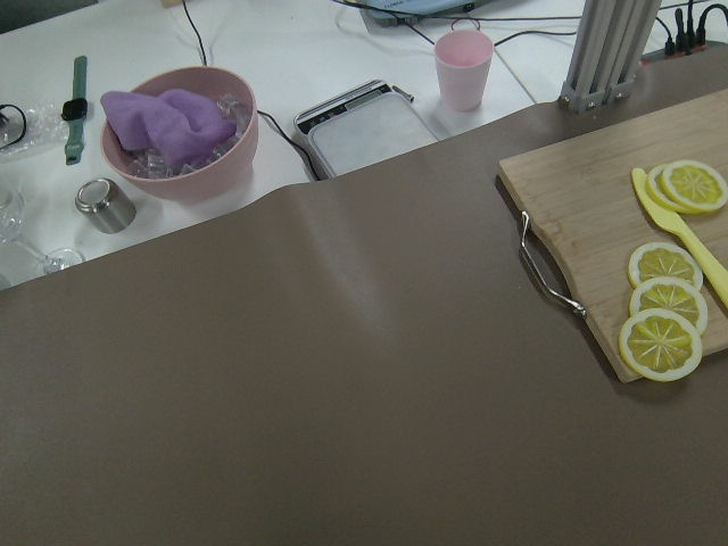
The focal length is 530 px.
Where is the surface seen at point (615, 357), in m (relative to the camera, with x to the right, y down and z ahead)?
(0.196, 0.064, 0.413)

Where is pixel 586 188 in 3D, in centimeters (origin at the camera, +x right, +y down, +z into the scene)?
(20.6, -8.2, 49.3)

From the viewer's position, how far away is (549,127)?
0.550 meters

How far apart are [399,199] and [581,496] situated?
0.306m

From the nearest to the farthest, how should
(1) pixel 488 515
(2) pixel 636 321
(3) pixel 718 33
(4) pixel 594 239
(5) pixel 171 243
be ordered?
(1) pixel 488 515
(2) pixel 636 321
(4) pixel 594 239
(5) pixel 171 243
(3) pixel 718 33

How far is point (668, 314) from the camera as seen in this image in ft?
1.351

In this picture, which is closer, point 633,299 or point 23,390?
point 633,299

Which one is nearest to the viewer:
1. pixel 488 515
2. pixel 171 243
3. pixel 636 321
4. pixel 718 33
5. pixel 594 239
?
pixel 488 515

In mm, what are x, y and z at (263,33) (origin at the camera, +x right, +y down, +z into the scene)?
(-167, -400, 872)

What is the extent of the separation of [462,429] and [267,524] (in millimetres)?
165

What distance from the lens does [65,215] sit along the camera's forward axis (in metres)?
0.716

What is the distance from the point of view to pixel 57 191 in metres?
0.741

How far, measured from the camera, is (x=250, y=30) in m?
0.880

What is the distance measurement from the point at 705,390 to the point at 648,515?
10.9cm

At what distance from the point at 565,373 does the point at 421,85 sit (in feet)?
1.604

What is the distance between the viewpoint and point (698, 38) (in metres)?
0.690

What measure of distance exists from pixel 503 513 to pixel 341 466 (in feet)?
0.408

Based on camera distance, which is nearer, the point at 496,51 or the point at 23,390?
the point at 23,390

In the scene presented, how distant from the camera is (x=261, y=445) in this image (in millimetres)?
430

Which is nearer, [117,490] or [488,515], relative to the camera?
[488,515]

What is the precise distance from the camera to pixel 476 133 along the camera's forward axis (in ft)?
1.846

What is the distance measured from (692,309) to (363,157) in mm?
394

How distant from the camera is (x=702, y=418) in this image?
0.399 meters
